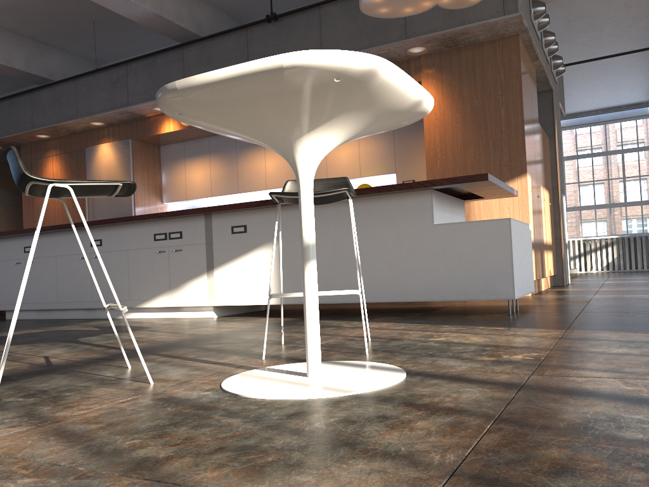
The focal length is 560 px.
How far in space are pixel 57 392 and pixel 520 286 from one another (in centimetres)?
306

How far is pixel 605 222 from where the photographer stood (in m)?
13.9

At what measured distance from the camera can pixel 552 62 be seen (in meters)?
7.60

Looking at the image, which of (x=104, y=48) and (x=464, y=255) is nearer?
(x=464, y=255)

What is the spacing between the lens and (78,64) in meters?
8.95

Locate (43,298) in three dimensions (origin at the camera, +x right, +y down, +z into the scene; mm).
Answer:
(-3213, 455, 5914)

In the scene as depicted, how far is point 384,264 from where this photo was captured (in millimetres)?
4198

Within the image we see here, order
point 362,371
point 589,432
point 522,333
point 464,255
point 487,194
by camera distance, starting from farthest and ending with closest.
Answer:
1. point 487,194
2. point 464,255
3. point 522,333
4. point 362,371
5. point 589,432

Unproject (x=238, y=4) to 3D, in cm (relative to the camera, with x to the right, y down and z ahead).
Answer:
(-146, -335, 747)

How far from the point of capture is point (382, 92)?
1680 millimetres

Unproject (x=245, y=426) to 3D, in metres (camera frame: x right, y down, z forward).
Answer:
(-0.25, 0.41, 1.35)

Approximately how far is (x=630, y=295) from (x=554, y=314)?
6.08 feet

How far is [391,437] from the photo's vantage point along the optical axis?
1.20 metres

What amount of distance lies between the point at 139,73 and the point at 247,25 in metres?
1.88

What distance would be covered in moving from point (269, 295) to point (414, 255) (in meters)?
1.82

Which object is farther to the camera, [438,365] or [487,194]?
[487,194]

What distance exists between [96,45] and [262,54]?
11.6 feet

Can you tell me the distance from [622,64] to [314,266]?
10.8 metres

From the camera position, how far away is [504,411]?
53.6 inches

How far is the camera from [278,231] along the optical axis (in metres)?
4.61

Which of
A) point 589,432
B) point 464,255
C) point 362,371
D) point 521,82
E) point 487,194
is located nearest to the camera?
point 589,432

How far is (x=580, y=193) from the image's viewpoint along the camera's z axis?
1414 cm
